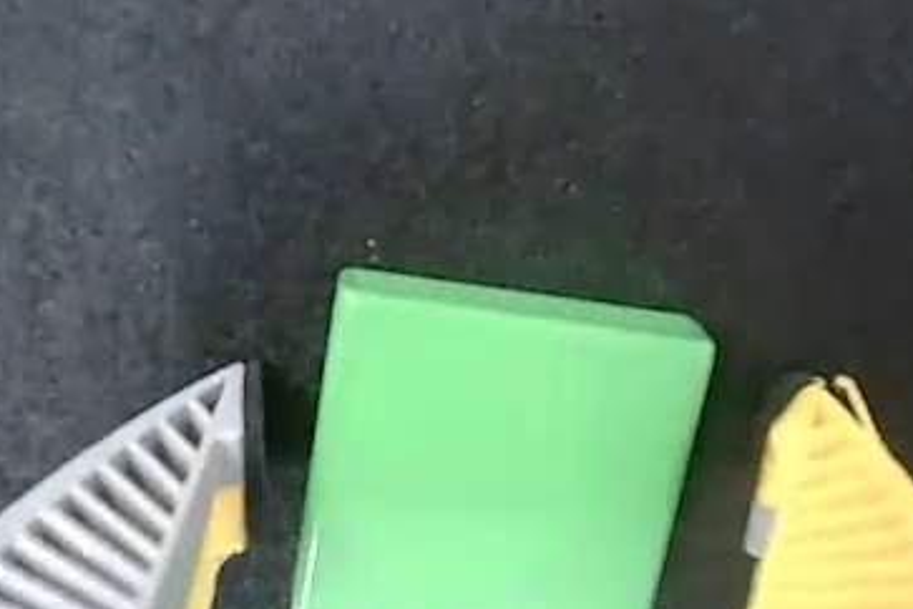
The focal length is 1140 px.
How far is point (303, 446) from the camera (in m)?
0.134
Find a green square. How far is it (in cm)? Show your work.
Pixel: (504, 434)
Opposite edges: (316, 444), (677, 495)
Span in the image = √((677 - 316)² + (495 - 444)²) = 365 px
True span ≈ 3.8 cm
Depth = focal length · true span / span in the image = 1140 · 3.8 / 365 = 11.9 cm
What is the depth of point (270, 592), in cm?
13.7
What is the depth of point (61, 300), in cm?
13.0
